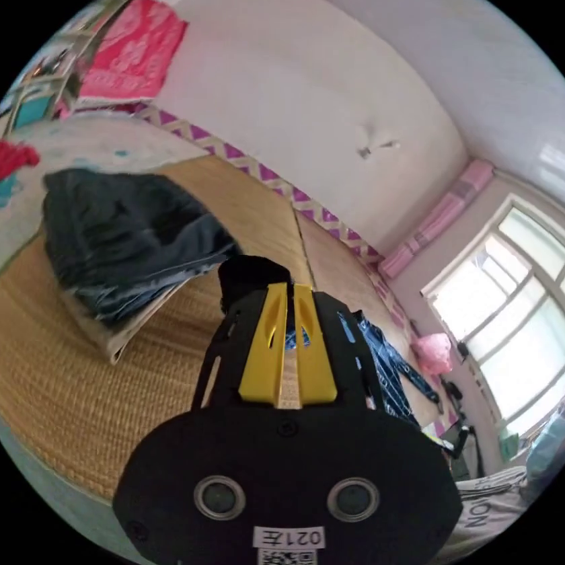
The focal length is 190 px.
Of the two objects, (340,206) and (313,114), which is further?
(340,206)

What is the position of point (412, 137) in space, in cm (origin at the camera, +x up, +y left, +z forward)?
(164.0, -143.4, 143.1)

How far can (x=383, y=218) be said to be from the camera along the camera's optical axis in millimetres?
2107

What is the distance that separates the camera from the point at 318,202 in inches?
77.41

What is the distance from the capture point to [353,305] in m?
1.09

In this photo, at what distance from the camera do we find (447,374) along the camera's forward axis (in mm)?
1246

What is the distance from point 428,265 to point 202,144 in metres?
2.85

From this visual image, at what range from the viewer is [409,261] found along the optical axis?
6.950 feet

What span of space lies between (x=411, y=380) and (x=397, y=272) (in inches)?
66.69

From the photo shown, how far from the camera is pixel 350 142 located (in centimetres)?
154.9

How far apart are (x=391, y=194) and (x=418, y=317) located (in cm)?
148.5

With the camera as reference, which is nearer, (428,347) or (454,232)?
(428,347)

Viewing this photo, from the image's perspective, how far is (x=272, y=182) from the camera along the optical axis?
5.861 feet

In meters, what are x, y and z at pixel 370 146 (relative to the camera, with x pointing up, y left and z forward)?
(1.435, -0.906, 1.565)

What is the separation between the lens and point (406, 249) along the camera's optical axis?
2079mm

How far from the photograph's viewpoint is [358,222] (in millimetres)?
2145

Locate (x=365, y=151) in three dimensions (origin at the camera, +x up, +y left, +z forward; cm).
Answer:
(139.2, -85.7, 159.8)

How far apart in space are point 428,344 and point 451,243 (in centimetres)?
141.1

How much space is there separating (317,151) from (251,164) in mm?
679

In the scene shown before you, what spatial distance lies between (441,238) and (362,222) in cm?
106.7
